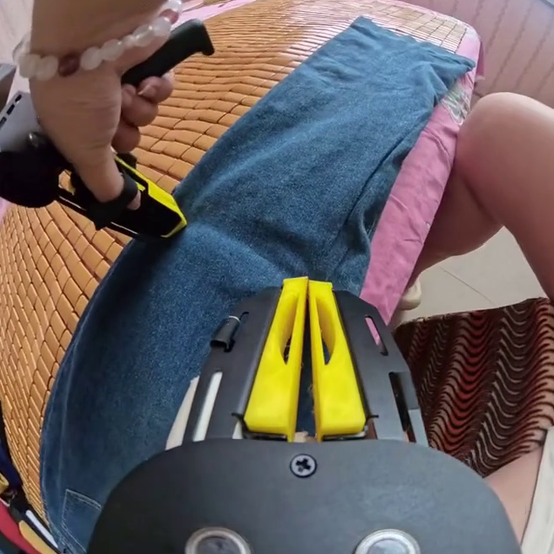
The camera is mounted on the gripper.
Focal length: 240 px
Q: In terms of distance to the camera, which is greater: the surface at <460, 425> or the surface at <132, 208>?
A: the surface at <460, 425>
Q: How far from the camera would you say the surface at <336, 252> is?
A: 204 millimetres
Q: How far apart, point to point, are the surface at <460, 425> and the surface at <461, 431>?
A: 10 millimetres
